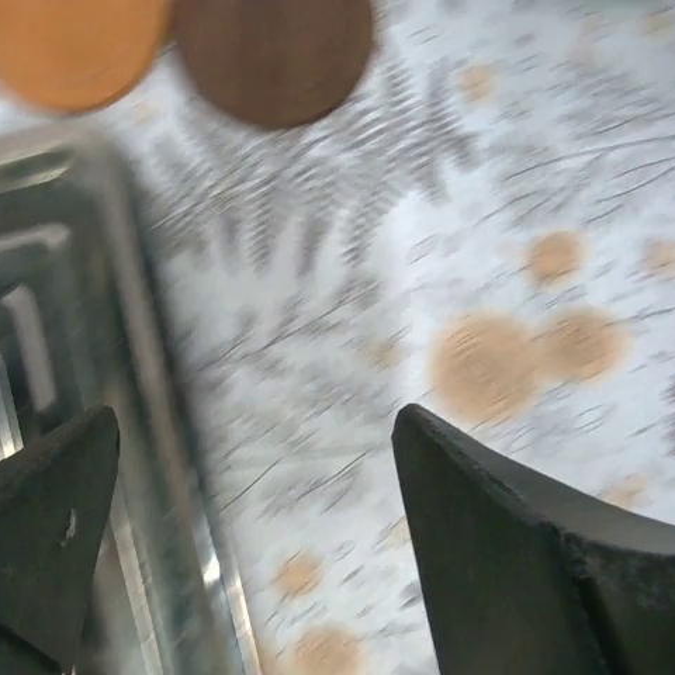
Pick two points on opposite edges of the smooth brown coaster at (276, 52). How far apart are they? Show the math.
True span ≈ 7.8 cm
Opposite edges: (183, 63), (366, 63)
Span in the image = 366 − 183 = 183 px
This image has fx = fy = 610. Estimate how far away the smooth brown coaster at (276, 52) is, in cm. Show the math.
Depth = focal length × true span ÷ span in the image = 610 × 7.8 ÷ 183 = 26.0 cm
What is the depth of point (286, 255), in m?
0.26
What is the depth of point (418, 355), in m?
0.26
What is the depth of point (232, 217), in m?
0.26
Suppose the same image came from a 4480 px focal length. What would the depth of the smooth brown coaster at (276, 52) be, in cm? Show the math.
Depth = focal length × true span ÷ span in the image = 4480 × 7.8 ÷ 183 = 191.0 cm
